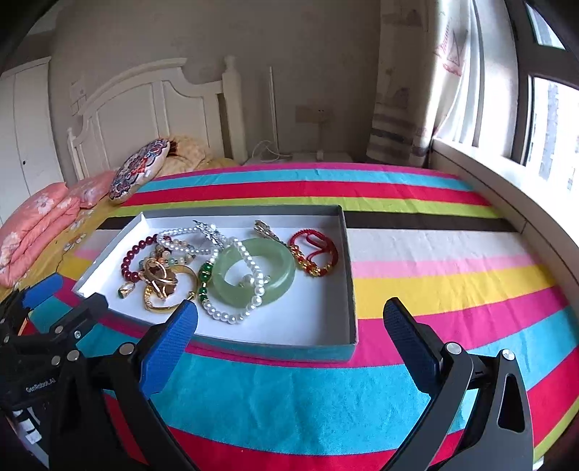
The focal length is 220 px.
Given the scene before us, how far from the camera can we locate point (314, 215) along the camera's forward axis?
0.863ft

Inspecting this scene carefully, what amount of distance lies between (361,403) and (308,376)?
43 millimetres

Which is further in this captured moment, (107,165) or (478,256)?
(107,165)

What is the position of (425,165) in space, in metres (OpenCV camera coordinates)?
(0.416, -0.229, 0.576)

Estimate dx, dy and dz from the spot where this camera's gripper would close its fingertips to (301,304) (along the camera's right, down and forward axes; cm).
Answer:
(0.7, 1.8, 5.4)

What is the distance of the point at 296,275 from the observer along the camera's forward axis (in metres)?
0.210

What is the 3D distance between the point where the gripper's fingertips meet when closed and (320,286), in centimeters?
7.2

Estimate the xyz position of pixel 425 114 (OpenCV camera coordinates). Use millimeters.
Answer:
(370, -345, 464)

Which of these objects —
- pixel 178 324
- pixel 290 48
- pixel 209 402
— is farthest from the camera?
pixel 290 48

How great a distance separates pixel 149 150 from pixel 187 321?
99.5 cm

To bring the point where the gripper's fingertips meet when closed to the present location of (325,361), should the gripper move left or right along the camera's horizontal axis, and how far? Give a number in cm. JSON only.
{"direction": "right", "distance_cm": 2.2}

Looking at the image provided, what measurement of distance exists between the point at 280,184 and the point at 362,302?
0.275 m

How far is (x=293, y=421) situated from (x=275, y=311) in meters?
0.092

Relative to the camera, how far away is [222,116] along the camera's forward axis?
3.236 ft

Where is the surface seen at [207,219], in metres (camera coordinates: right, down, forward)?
(-0.111, -0.027, 0.280)

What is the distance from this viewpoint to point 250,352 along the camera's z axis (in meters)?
0.137

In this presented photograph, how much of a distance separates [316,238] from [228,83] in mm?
1022

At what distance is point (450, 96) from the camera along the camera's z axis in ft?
1.387

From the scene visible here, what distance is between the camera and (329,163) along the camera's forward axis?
0.481 metres

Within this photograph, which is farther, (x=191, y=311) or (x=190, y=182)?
(x=190, y=182)

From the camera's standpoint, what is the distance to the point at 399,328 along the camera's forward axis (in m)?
0.086

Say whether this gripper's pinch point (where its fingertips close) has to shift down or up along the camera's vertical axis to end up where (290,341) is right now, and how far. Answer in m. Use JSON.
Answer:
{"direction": "down", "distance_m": 0.040}

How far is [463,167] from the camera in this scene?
0.413 metres

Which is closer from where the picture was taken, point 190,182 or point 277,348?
point 277,348

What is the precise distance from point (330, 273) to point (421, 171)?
41.3 centimetres

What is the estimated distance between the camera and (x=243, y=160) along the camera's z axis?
1.104 meters

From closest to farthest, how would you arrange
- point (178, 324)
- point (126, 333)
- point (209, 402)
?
point (178, 324), point (209, 402), point (126, 333)
